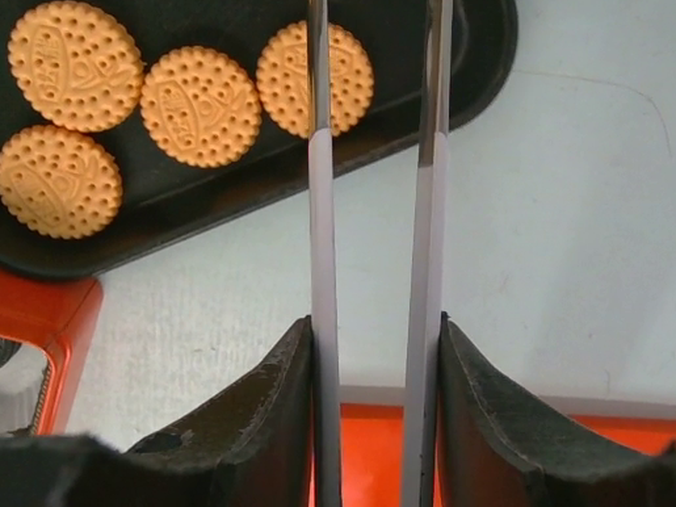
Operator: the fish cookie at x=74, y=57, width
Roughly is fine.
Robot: 47 millimetres
